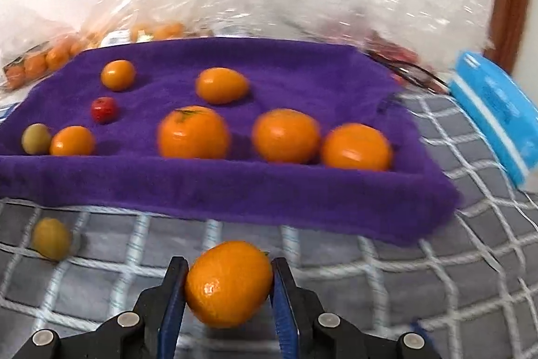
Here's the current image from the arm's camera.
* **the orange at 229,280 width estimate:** 2.9 centimeters
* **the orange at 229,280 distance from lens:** 9.7 centimeters
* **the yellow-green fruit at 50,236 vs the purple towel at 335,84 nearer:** the yellow-green fruit
